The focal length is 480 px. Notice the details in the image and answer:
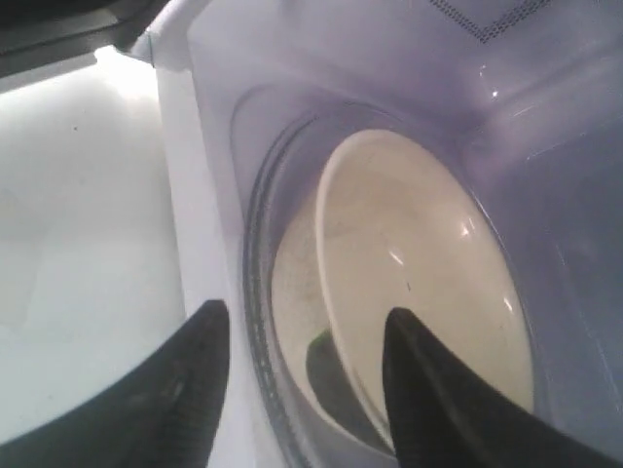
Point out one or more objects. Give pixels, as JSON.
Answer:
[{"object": "glass turntable", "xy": [258, 322]}, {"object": "bowl", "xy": [429, 293]}]

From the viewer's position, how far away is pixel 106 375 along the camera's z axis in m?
0.173

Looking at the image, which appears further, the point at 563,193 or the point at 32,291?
the point at 563,193

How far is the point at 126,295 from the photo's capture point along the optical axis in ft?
0.624

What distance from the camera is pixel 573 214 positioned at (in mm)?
362

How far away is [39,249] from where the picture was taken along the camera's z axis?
0.173 meters

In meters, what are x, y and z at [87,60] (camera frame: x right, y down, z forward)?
(-0.103, -0.070, 0.223)

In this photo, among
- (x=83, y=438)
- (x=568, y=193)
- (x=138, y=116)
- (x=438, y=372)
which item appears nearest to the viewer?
(x=83, y=438)

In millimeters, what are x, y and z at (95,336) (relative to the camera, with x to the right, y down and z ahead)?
(-78, 45, 175)

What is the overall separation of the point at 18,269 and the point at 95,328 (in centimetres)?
3.3

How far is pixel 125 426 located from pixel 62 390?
4.49 inches

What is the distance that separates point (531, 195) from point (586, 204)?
4.0 centimetres

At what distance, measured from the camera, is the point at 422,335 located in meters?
0.100

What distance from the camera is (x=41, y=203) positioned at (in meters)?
0.180

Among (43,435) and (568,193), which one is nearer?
(43,435)

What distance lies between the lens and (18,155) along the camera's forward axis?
182 millimetres

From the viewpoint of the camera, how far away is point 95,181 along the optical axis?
201 millimetres

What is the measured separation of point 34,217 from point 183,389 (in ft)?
0.426
